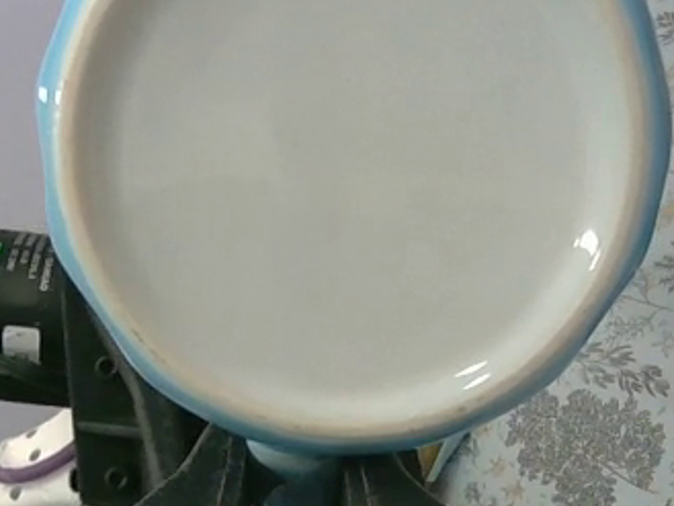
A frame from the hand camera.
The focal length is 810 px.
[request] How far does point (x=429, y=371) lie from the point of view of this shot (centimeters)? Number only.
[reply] 10.2
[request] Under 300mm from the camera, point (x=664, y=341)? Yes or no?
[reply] No.
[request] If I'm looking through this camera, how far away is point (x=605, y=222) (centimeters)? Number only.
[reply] 10.0
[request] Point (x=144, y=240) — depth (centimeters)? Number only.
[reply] 10.0
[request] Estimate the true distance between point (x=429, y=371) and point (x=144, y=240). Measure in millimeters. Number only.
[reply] 39
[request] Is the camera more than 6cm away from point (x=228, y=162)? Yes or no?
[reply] Yes.
